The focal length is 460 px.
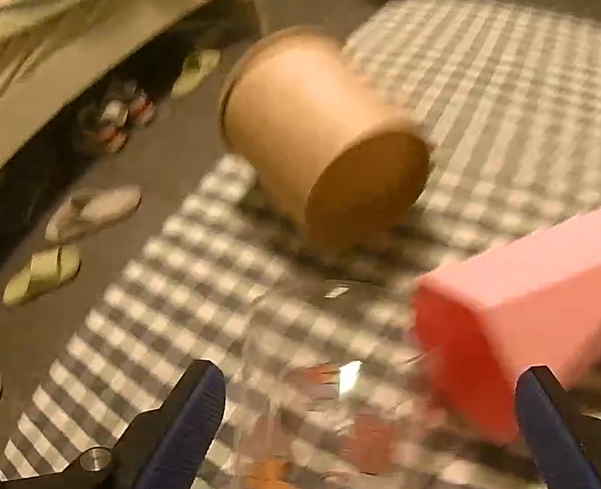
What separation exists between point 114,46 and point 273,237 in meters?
1.168

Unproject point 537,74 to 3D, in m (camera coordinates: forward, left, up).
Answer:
(0.298, -0.177, 0.132)

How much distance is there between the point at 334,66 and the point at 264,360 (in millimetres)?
139

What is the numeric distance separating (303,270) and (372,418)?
0.083 meters

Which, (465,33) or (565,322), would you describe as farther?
(465,33)

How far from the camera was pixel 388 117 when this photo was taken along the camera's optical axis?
18.3cm

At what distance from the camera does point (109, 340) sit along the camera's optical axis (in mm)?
225

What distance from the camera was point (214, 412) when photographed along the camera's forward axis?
0.103 meters

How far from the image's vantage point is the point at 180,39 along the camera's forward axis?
5.344 ft

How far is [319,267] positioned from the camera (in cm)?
22.5

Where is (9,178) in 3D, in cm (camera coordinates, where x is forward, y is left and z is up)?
(121.4, 92.4, 20.2)

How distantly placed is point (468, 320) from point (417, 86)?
0.232m

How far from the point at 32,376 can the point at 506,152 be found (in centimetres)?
97.7

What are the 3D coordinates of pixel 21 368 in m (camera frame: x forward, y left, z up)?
(0.851, 0.633, -0.267)

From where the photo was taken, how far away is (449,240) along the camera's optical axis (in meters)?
0.218

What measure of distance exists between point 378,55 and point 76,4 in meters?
0.995

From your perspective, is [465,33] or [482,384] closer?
[482,384]

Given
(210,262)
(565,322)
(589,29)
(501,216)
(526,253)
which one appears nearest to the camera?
(565,322)

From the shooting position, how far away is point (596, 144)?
0.239 metres

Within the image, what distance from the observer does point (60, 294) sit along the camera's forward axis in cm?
96.0

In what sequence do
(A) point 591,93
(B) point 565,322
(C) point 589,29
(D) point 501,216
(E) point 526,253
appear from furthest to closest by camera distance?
(C) point 589,29 → (A) point 591,93 → (D) point 501,216 → (E) point 526,253 → (B) point 565,322

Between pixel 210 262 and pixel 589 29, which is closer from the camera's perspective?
pixel 210 262

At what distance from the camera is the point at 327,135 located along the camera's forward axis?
0.182 m
